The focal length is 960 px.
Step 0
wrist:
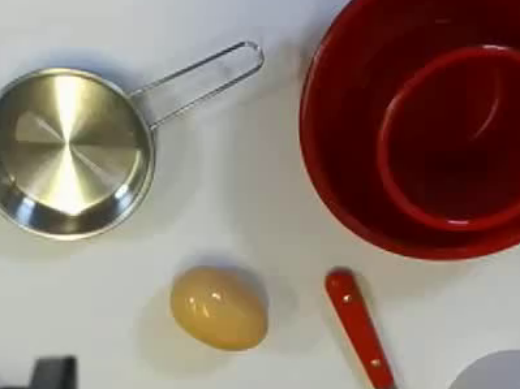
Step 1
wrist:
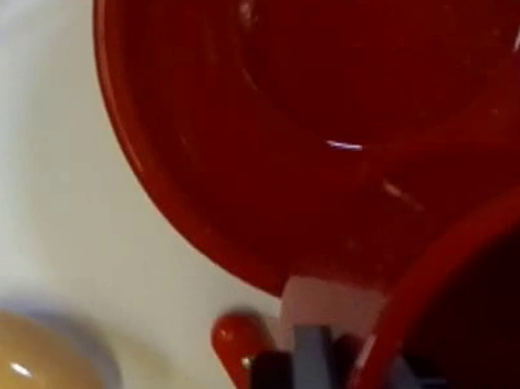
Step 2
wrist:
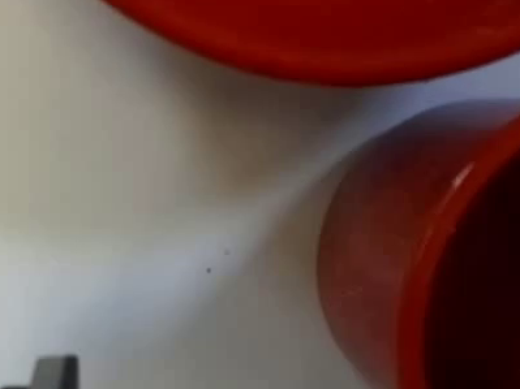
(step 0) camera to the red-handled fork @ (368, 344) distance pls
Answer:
23.5 in
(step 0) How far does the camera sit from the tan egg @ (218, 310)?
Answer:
21.7 in
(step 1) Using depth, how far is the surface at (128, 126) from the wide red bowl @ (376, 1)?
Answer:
3.4 in
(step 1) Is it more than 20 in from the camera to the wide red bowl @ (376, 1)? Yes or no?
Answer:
no
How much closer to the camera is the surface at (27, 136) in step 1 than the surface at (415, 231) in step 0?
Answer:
8.4 in
